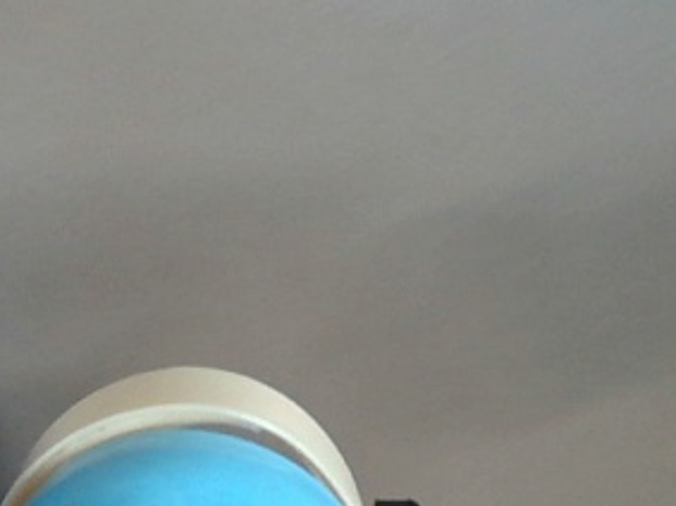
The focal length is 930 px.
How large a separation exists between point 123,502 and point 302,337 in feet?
0.471

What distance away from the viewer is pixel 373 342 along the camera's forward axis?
263 mm

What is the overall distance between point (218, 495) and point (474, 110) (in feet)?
0.521

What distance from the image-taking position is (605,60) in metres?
0.253

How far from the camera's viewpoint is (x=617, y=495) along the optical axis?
0.278 metres

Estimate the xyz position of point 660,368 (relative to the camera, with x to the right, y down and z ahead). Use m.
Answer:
(0.090, 0.032, 0.272)

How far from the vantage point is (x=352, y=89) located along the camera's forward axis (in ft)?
0.815

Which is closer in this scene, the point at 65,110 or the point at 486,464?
the point at 65,110

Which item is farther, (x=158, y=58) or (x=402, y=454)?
(x=402, y=454)

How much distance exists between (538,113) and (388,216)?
4.9 centimetres

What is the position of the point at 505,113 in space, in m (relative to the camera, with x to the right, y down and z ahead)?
(0.045, -0.038, 0.254)

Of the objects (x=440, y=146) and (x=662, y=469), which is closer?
(x=440, y=146)

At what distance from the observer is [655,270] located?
266mm

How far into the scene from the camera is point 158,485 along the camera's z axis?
0.392ft

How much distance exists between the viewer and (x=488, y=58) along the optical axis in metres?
0.250

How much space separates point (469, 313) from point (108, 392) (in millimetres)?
140

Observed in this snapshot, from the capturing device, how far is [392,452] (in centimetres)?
27.0

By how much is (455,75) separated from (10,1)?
0.120m

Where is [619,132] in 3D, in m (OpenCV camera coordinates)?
(0.076, -0.033, 0.257)

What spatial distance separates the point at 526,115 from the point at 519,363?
69mm

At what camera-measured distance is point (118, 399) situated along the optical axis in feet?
0.456
